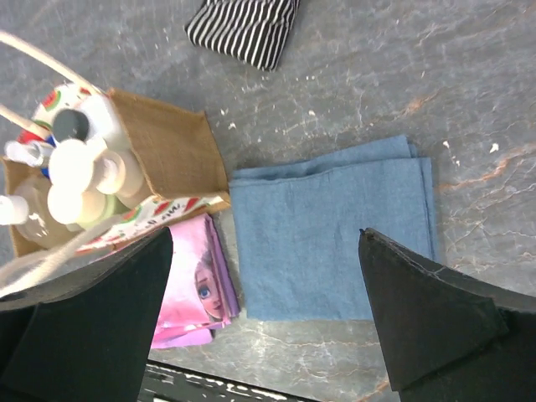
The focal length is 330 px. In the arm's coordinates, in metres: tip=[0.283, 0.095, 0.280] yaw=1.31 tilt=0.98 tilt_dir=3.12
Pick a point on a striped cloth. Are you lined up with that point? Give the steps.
Striped cloth: pixel (246, 29)
Where the gripper would land if lowered straight down: (336, 226)
Error right in the picture ≈ -0.104 m
Error up in the picture ≈ 0.246 m
Picture right, in the arm's axes = (cos(yaw), sin(yaw)) = (cos(1.31), sin(1.31)) = (0.258, 0.966)
Picture up, in the arm's axes = (-sin(yaw), cos(yaw)) = (-0.966, 0.258)
Move = error right · picture right + error up · picture up = -0.104 · (0.258, 0.966) + 0.246 · (-0.966, 0.258) = (-0.264, -0.037) m
Target = tip + move = (0.283, 0.095) + (-0.264, -0.037) = (0.019, 0.058) m
Distance to move = √((-0.264)² + (-0.037)²) = 0.267 m
Lined up (within 0.02 m)? 0.267 ≥ 0.02, so no
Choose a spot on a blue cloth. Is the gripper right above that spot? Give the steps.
Blue cloth: pixel (300, 213)
Where the gripper would land if lowered straight down: (336, 226)
Error right in the picture ≈ -0.043 m
Error up in the picture ≈ 0.017 m
Picture right, in the arm's axes = (cos(yaw), sin(yaw)) = (cos(1.31), sin(1.31)) = (0.258, 0.966)
Picture up, in the arm's axes = (-sin(yaw), cos(yaw)) = (-0.966, 0.258)
Move = error right · picture right + error up · picture up = -0.043 · (0.258, 0.966) + 0.017 · (-0.966, 0.258) = (-0.028, -0.037) m
Target = tip + move = (0.283, 0.095) + (-0.028, -0.037) = (0.255, 0.058) m
Distance to move = √((-0.028)² + (-0.037)²) = 0.046 m
Lined up (within 0.02 m)? 0.046 ≥ 0.02, so no
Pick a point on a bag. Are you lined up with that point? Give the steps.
Bag: pixel (173, 146)
Where the gripper would land if lowered straight down: (336, 226)
Error right in the picture ≈ -0.171 m
Error up in the picture ≈ 0.091 m
Picture right, in the arm's axes = (cos(yaw), sin(yaw)) = (cos(1.31), sin(1.31)) = (0.258, 0.966)
Picture up, in the arm's axes = (-sin(yaw), cos(yaw)) = (-0.966, 0.258)
Move = error right · picture right + error up · picture up = -0.171 · (0.258, 0.966) + 0.091 · (-0.966, 0.258) = (-0.132, -0.142) m
Target = tip + move = (0.283, 0.095) + (-0.132, -0.142) = (0.151, -0.047) m
Distance to move = √((-0.132)² + (-0.142)²) = 0.194 m
Lined up (within 0.02 m)? 0.194 ≥ 0.02, so no
